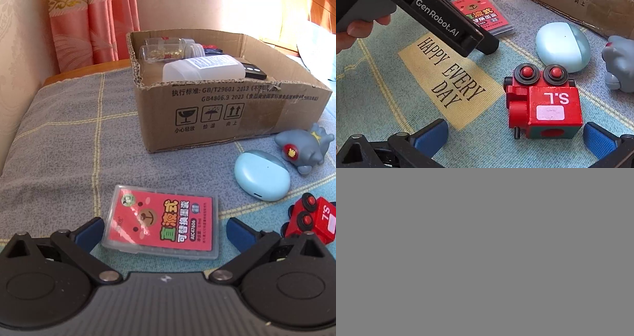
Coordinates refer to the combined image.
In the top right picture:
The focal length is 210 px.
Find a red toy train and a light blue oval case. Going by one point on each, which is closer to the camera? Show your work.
Red toy train: pixel (543, 101), depth ≈ 13.7 cm
Light blue oval case: pixel (562, 47), depth ≈ 18.0 cm
Compare the depths: 13.7 < 18.0
Answer: red toy train
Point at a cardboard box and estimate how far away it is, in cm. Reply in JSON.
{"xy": [621, 5], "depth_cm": 18.1}
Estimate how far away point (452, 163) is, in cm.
13.6
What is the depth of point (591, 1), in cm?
20.3
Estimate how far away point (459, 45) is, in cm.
13.9
